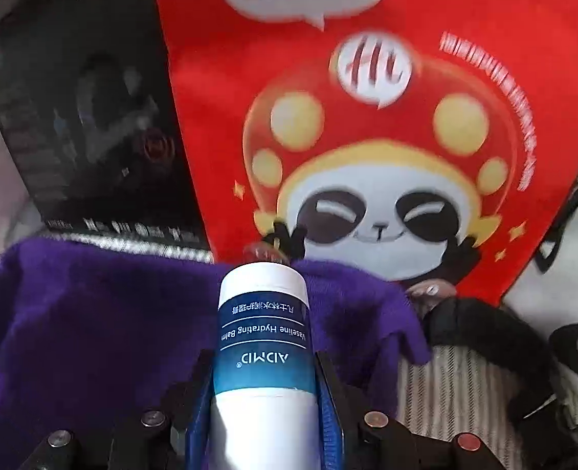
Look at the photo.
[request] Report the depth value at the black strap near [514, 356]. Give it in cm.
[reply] 16.6
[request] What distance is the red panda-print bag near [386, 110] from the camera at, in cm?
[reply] 13.4
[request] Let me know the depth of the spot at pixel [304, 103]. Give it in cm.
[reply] 14.2
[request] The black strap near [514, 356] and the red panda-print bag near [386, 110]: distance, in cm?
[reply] 18.0
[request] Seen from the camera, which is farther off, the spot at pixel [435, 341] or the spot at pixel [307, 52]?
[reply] spot at pixel [435, 341]
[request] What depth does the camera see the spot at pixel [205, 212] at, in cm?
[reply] 20.3
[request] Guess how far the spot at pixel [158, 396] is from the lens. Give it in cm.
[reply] 15.9
